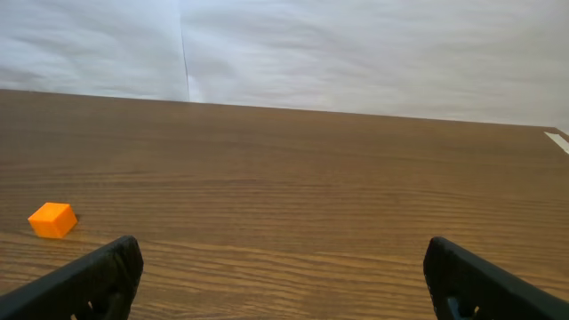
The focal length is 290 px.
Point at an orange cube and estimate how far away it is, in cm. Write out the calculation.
Pixel: (52, 220)
Edges: (42, 207), (66, 234)
Apparent size = √((66 - 42)² + (234 - 207)²) = 36 px
Actual size ≈ 3.8 cm
Depth = focal length × actual size / apparent size = 290 × 3.8 / 36 = 30.6 cm
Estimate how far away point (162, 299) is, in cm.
25.6
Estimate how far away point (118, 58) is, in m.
0.59
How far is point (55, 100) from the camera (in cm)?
61.3
